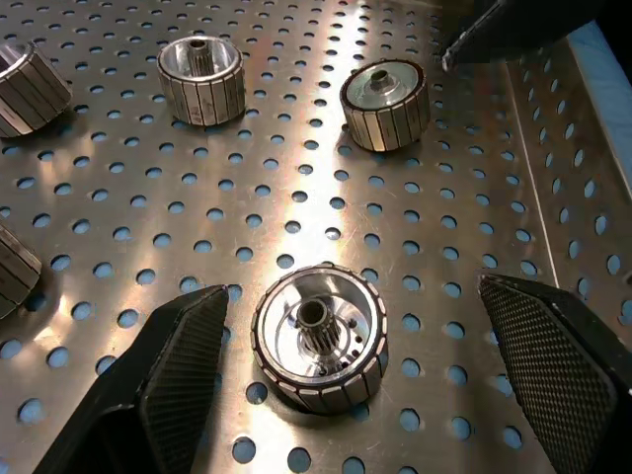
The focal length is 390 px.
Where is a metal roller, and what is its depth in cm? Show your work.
Pixel: (200, 68)
Endpoints: (199, 35), (203, 124)
Size in pixels = √((203 − 199)² + (124 − 35)²) = 89 px
Real size ≈ 3.6 cm
Depth = focal length × real size / size in pixels = 390 × 3.6 / 89 = 15.8 cm
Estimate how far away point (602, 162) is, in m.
0.14
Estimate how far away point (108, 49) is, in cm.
19.5
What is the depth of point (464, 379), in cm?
11.7
